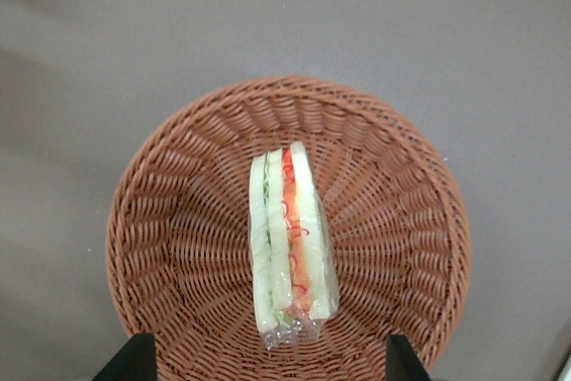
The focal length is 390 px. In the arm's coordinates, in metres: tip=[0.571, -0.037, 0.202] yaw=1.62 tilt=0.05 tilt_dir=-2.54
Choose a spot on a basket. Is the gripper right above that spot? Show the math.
Basket: at (180, 272)
Going straight down, the gripper lands at: (286, 281)
Error right in the picture ~ -0.104 m
Error up in the picture ~ -0.023 m, ignoring height (the point only appears above the landing spot because of the viewpoint)
Picture right, in the arm's axes = (cos(yaw), sin(yaw)) = (cos(1.62), sin(1.62)) = (-0.049, 0.999)
Picture up, in the arm's axes = (-sin(yaw), cos(yaw)) = (-0.999, -0.049)
Move = error right * picture right + error up * picture up = -0.104 * (-0.049, 0.999) + (-0.023) * (-0.999, -0.049) = (0.028, -0.103) m
Target = tip + move = (0.571, -0.037) + (0.028, -0.103) = (0.599, -0.140) m
Length of the move = sqrt(0.028**2 + (-0.103)**2) = 0.107 m
Lined up (within 0.02 m)? 0.107 >= 0.02, so no
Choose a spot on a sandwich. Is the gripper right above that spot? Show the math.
Sandwich: at (291, 246)
Going straight down, the gripper lands at: (286, 281)
Error right in the picture ~ 0.003 m
Error up in the picture ~ 0.019 m
Picture right, in the arm's axes = (cos(yaw), sin(yaw)) = (cos(1.62), sin(1.62)) = (-0.049, 0.999)
Picture up, in the arm's axes = (-sin(yaw), cos(yaw)) = (-0.999, -0.049)
Move = error right * picture right + error up * picture up = 0.003 * (-0.049, 0.999) + 0.019 * (-0.999, -0.049) = (-0.019, 0.002) m
Target = tip + move = (0.571, -0.037) + (-0.019, 0.002) = (0.552, -0.035) m
Length of the move = sqrt((-0.019)**2 + 0.002**2) = 0.019 m
Lined up (within 0.02 m)? 0.019 < 0.02, so yes
